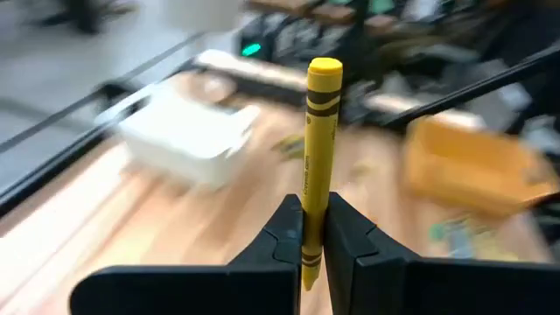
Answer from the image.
Figure out the depth difference between the spot at pixel [120, 33] and the closer spot at pixel [26, 49]
a. 56.4 centimetres b. 37.2 centimetres c. 16.1 centimetres d. 24.5 centimetres

a.

What's the 3D distance the spot at pixel [283, 50] to the spot at pixel [26, 49]?
a. 231.0 centimetres b. 124.6 centimetres

a.

Determine the additional camera distance of the spot at pixel [527, 94] over the spot at pixel [203, 257].
a. 2.4 centimetres b. 4.7 centimetres c. 17.4 centimetres d. 9.0 centimetres

c.

